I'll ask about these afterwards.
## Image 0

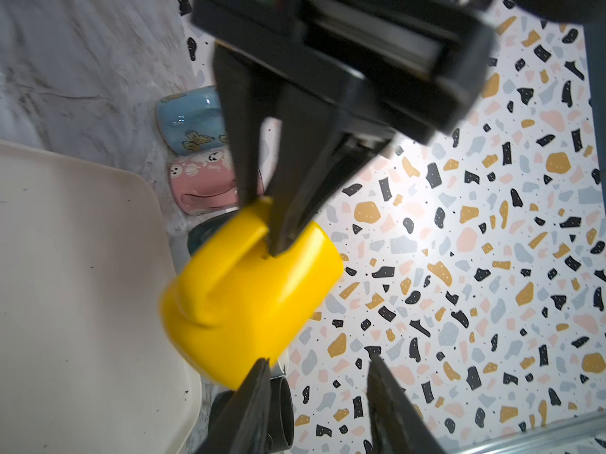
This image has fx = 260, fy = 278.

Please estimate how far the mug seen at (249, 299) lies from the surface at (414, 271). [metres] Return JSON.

{"result_m": 0.593}

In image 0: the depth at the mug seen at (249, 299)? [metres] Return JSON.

{"result_m": 0.134}

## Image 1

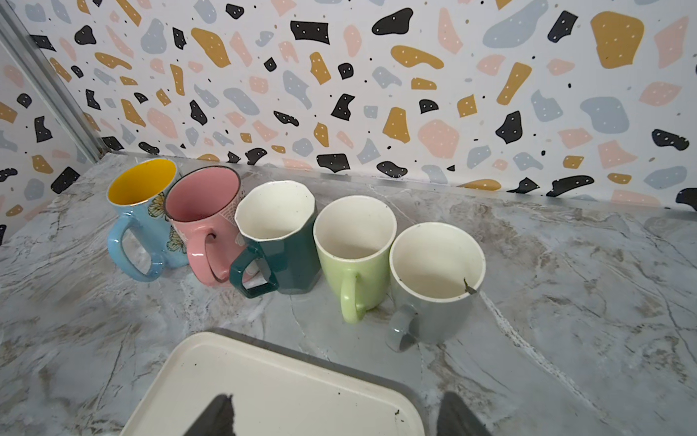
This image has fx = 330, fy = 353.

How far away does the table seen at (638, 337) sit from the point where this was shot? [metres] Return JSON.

{"result_m": 0.335}

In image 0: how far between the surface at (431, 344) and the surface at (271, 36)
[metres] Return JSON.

{"result_m": 0.744}

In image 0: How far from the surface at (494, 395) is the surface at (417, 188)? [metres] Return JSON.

{"result_m": 0.552}

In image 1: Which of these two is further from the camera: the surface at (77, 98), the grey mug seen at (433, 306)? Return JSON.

{"result": "surface at (77, 98)"}

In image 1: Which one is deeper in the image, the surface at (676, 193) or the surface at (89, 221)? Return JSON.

{"result": "surface at (89, 221)"}

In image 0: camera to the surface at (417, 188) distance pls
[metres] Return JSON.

{"result_m": 0.621}

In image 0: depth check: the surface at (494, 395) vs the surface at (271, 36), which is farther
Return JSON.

{"result": "surface at (494, 395)"}

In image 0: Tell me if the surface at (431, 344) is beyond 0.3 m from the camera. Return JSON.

{"result": true}

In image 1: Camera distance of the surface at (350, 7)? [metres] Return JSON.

{"result_m": 0.406}

